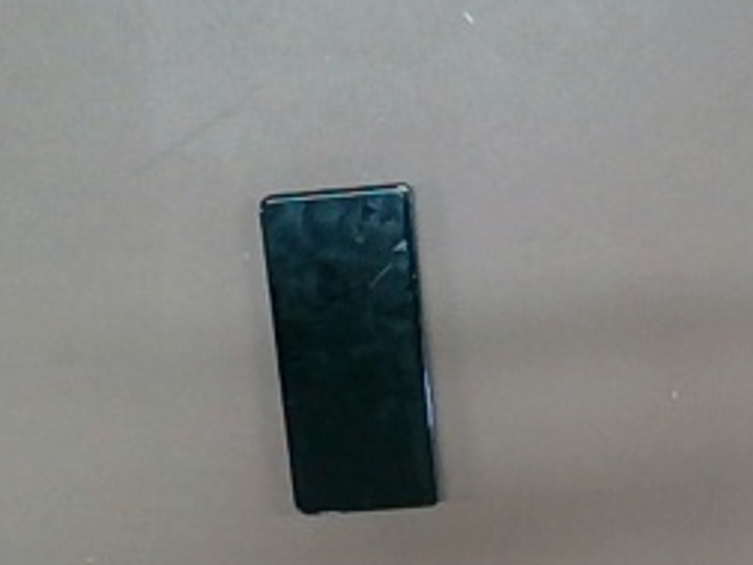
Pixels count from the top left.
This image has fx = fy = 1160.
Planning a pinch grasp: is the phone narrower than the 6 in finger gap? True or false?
true

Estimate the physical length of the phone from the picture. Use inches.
6.2 in

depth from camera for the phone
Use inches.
22.1 in

